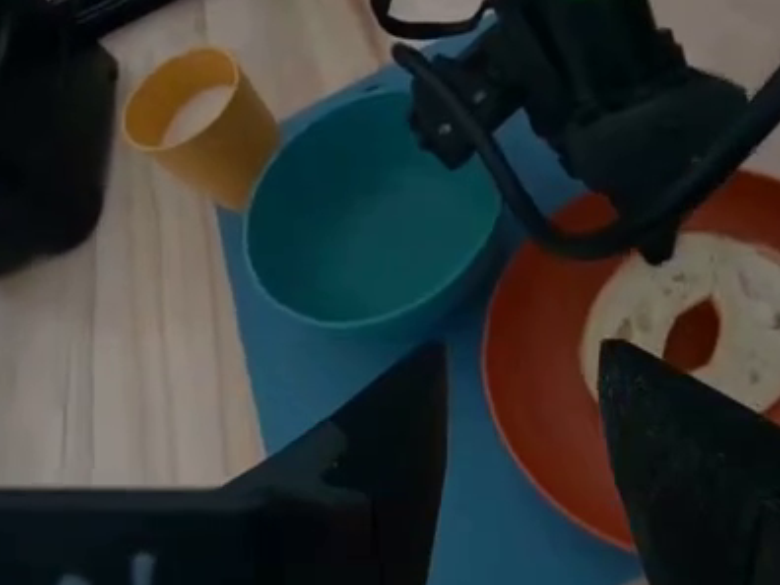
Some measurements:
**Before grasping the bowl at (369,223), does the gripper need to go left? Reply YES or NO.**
YES

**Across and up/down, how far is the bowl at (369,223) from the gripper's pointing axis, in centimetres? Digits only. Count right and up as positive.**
[-8.0, -6.1]

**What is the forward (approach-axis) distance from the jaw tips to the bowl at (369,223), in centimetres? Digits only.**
29.4

